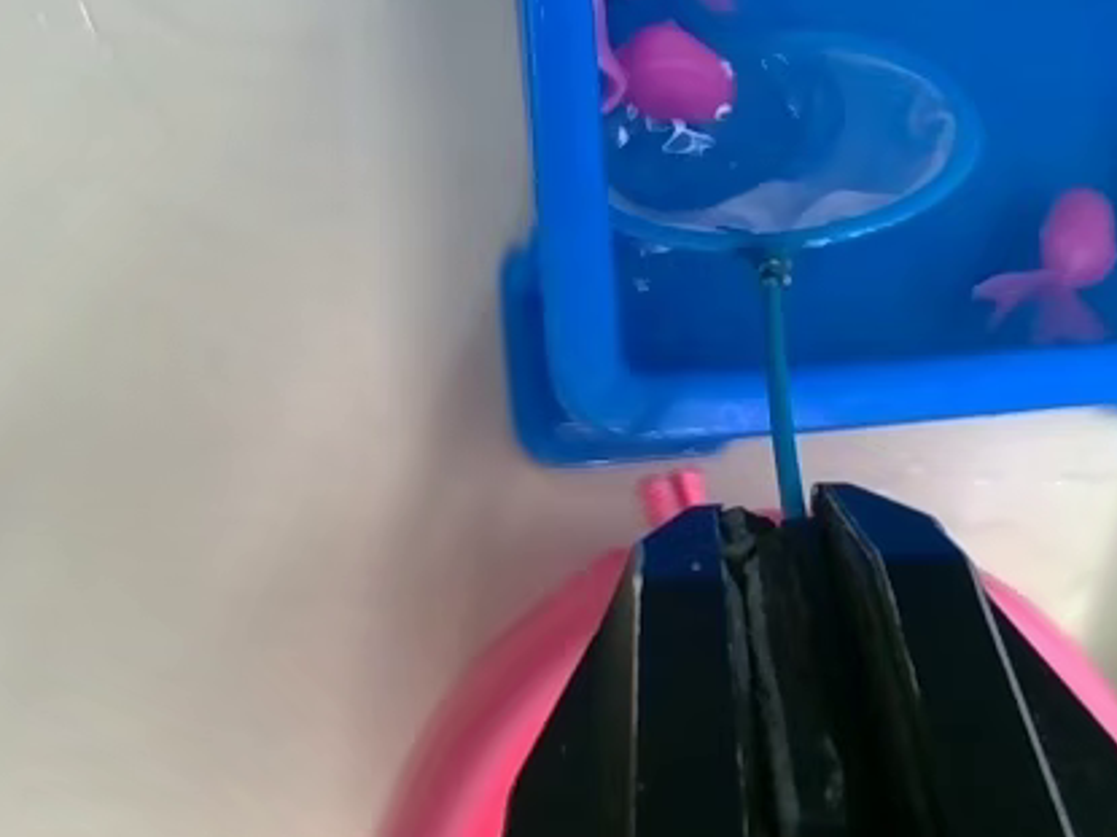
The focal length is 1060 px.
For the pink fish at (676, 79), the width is 2.3 cm.
